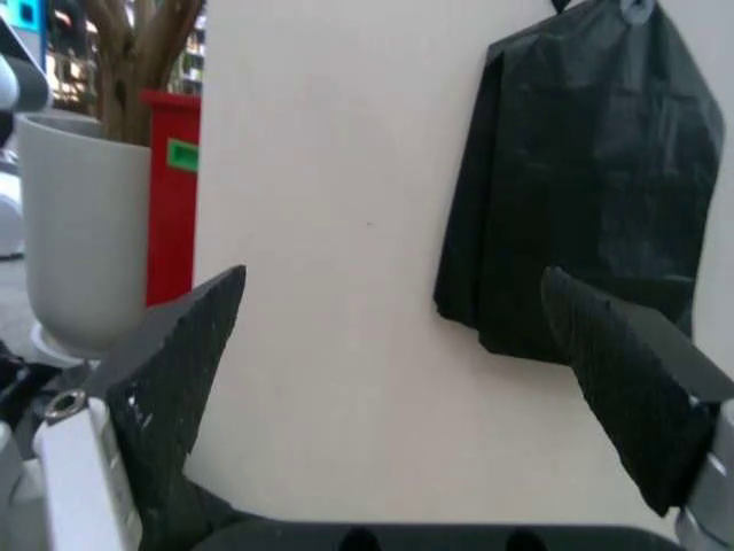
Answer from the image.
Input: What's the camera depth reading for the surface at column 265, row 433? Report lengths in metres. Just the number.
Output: 0.648
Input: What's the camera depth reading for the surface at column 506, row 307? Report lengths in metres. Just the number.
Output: 0.535
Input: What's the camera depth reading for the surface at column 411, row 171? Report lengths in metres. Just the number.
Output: 0.557
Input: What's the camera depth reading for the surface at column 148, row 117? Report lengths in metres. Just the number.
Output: 0.913
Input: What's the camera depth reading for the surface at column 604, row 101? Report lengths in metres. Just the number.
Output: 0.475
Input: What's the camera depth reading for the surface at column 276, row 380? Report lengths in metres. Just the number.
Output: 0.630
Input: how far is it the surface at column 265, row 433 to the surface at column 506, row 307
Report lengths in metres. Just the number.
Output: 0.428
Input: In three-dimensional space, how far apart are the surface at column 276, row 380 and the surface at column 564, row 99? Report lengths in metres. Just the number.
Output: 0.528
